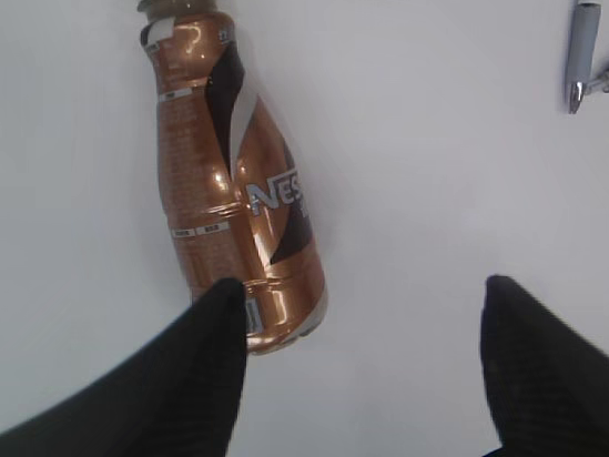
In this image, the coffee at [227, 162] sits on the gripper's left.
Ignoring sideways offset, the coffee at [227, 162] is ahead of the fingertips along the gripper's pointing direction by 95 mm.
